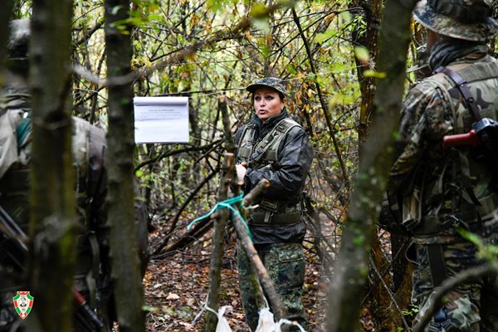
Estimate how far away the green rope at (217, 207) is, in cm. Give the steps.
Endpoints: (186, 227), (248, 227)
Physical size ≈ 22.2 cm
Size in pixels = 248 - 186 = 62 px
Focal length ≈ 570 px
Depth = focal length * physical size / size in pixels = 570 * 22.2 / 62 = 204.1 cm
